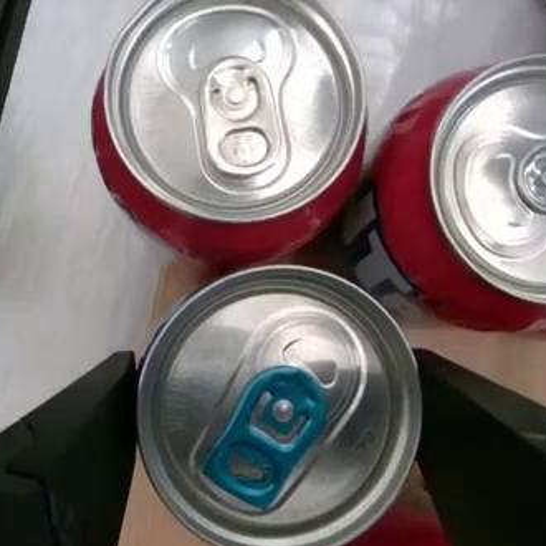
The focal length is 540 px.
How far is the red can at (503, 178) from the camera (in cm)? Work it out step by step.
Physical size ≈ 5.8 cm
Endpoints: (477, 73), (540, 328)
Size in the image = √((540 − 477)² + (328 − 73)²) = 263 px
Depth = focal length × physical size / size in the image = 540 × 5.8 / 263 = 11.9 cm
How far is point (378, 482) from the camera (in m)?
0.099
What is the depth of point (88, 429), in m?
0.074
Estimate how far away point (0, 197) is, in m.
0.275
